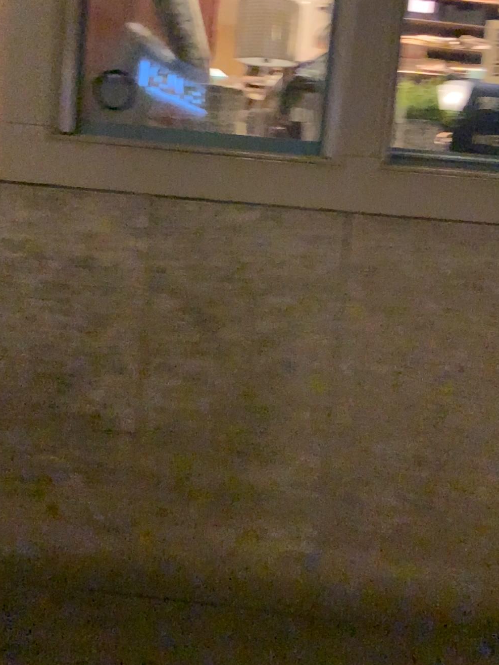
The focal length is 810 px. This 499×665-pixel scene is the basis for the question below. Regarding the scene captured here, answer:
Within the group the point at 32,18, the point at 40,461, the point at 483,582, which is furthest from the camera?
the point at 483,582

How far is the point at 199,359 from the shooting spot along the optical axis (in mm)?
2526

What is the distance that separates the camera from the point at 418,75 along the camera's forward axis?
3.11 m

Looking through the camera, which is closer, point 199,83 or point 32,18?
point 32,18

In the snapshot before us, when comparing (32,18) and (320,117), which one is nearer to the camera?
(32,18)

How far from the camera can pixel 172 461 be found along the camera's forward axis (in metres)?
2.56

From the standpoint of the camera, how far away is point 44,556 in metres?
2.58

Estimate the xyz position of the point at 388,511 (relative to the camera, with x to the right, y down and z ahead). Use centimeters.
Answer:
(45, 57, 264)

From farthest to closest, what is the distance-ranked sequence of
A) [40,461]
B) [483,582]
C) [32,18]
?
[483,582], [40,461], [32,18]

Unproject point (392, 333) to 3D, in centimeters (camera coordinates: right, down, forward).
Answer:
(45, 0, 257)

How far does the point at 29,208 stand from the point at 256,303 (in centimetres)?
75

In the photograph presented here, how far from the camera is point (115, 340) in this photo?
2.50 metres

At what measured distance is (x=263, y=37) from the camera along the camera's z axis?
8.75 ft

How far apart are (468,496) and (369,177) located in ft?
3.53

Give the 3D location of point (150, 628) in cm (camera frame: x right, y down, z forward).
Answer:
(-29, 87, 243)

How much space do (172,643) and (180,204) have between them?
1.29 metres

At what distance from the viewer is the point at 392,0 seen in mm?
2423

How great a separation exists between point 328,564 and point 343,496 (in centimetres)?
23

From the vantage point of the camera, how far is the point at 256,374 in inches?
100

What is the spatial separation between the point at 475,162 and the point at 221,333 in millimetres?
989

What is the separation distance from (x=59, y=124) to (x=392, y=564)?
5.74 feet

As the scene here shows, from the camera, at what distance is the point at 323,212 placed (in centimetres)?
250
